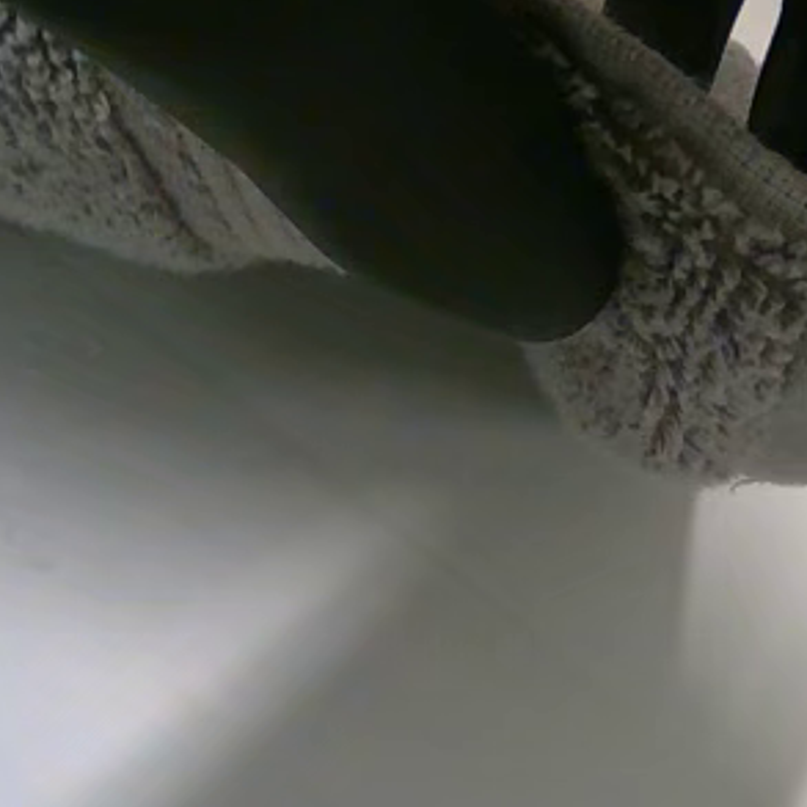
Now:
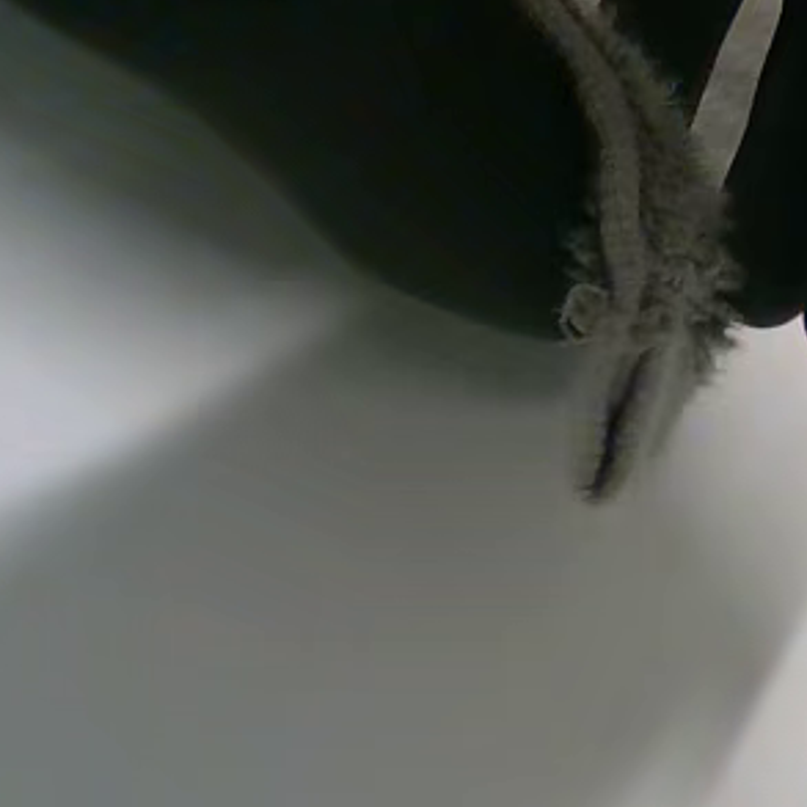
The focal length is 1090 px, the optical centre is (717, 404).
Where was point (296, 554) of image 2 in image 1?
[417, 679]
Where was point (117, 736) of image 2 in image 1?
out of view
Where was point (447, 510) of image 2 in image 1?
[534, 631]
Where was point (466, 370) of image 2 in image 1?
[536, 511]
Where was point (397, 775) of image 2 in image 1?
out of view
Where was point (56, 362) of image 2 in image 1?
[215, 540]
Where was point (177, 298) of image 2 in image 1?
[300, 478]
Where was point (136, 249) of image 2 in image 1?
[264, 441]
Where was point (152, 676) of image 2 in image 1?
[319, 786]
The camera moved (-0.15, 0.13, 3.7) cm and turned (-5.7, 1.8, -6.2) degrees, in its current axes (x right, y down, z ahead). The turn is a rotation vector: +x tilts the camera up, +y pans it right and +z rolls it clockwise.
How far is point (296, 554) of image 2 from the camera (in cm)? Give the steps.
Same point in image 1: (417, 679)
Lens distortion: small
With the camera's turn undone = (417, 679) rotated by (5.7, -1.8, 6.2) degrees = (364, 533)
Shift in x = 364 - 296 = 68 px
Pixels from centre = 364 - 717 = -353 px
Depth = (focal length * move right - pixels from centre * move ahead) / shift = (1090 * (-0.15) - (-353) * 3.7) / 68 = (-163.5 - (-1306.1)) / 68 = 1142.6 / 68 = 16.8 cm
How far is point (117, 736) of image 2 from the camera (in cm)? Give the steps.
Same point in image 1: out of view, so can't triangulate
Estimated depth ≈ 13.6 cm
